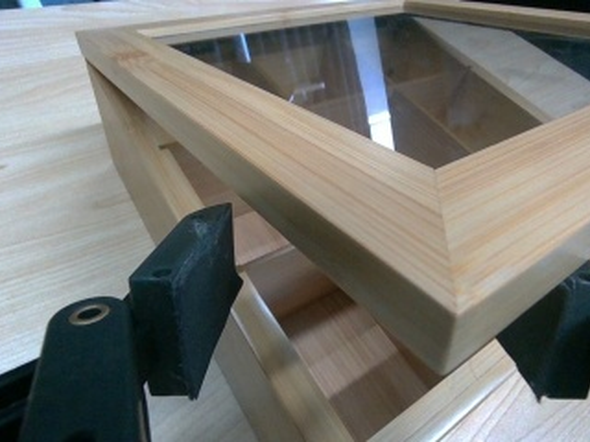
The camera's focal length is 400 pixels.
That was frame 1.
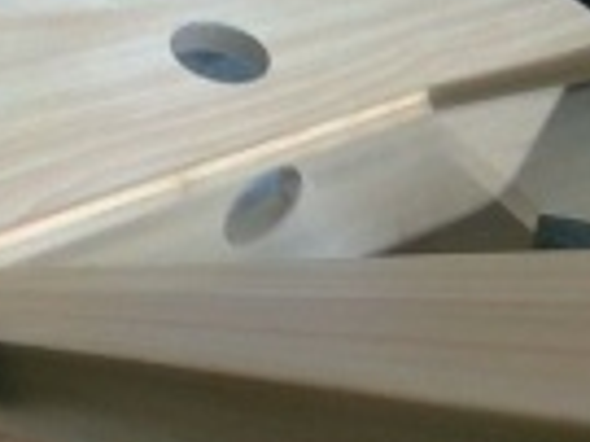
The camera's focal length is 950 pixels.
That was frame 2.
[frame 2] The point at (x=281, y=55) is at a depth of 48 cm.
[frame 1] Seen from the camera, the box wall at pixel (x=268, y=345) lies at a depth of 11 cm.
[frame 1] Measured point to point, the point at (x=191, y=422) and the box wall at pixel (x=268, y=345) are 10 cm apart.
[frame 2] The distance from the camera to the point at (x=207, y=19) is 49 cm.
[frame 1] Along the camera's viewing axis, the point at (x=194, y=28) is 23 cm out.
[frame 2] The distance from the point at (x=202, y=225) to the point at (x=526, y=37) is 34 cm.
